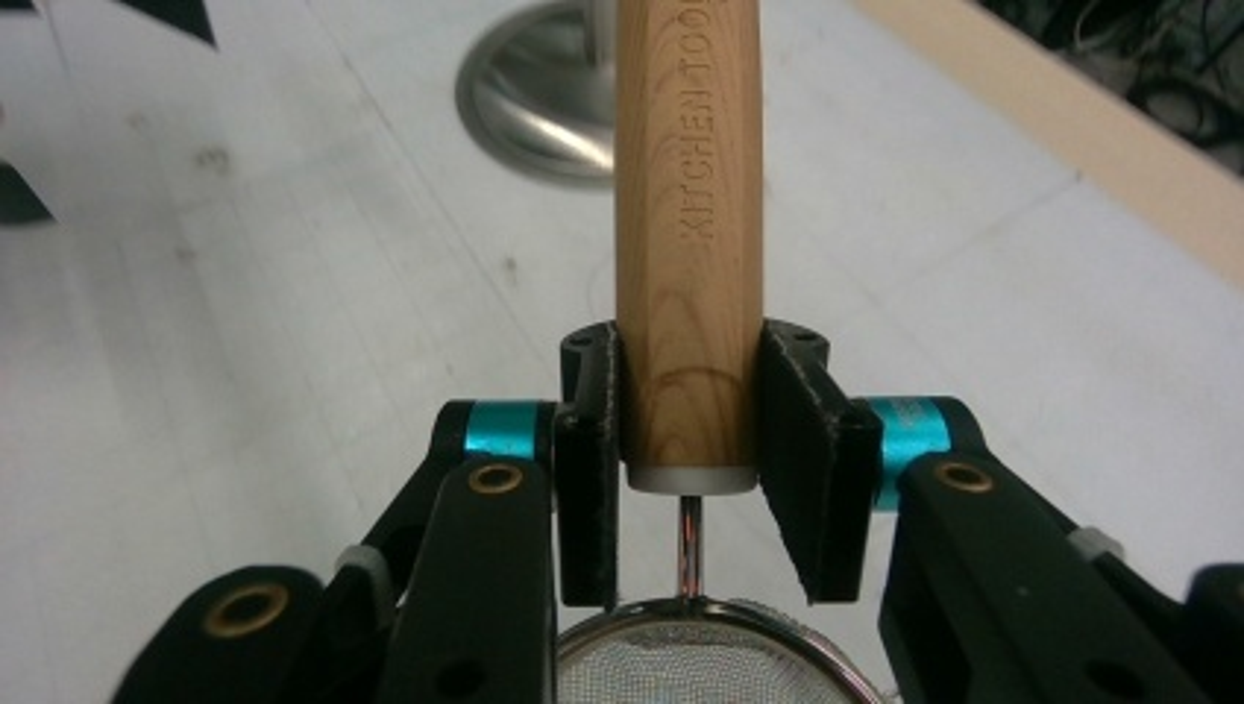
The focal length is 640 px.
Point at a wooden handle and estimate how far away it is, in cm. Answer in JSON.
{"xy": [688, 39], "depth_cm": 9.9}
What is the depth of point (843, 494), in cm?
7.4
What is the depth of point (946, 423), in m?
0.077
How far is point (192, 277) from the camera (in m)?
0.261
